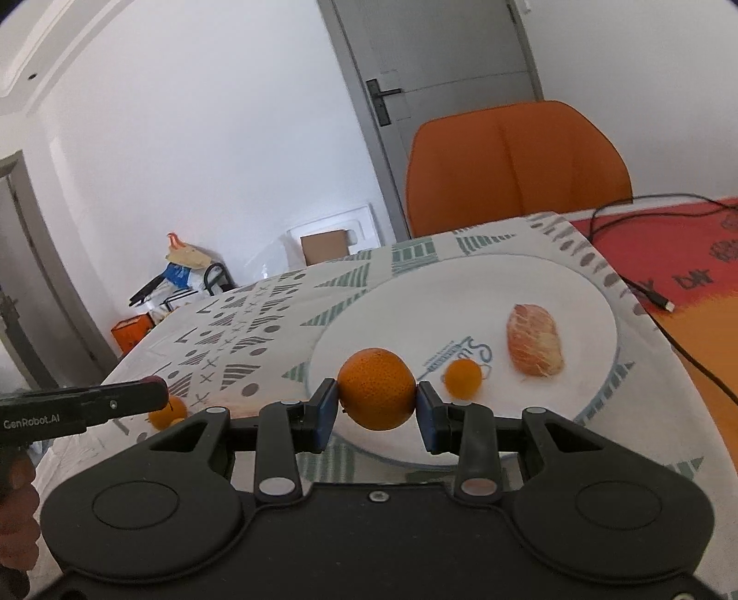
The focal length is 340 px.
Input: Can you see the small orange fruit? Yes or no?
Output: yes
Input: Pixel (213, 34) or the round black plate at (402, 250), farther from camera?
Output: I can't spot any round black plate.
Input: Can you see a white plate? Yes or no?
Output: yes
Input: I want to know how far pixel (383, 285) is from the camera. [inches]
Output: I'd say 11.9 inches.
